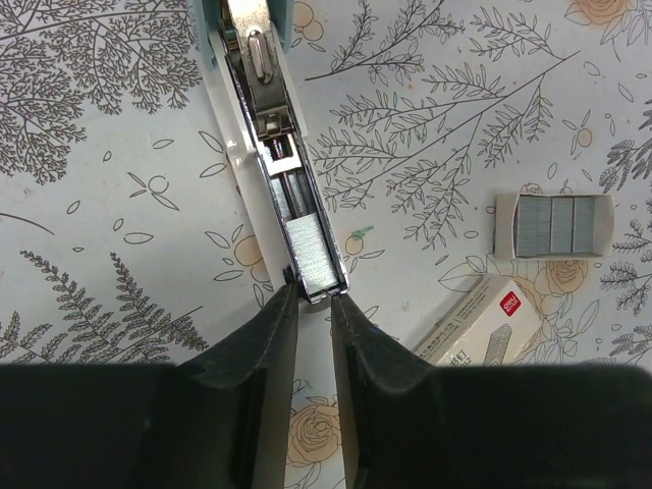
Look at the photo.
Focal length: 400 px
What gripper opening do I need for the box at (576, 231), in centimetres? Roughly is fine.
Looks like 3 cm.
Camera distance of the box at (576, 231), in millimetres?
Approximately 190 mm.
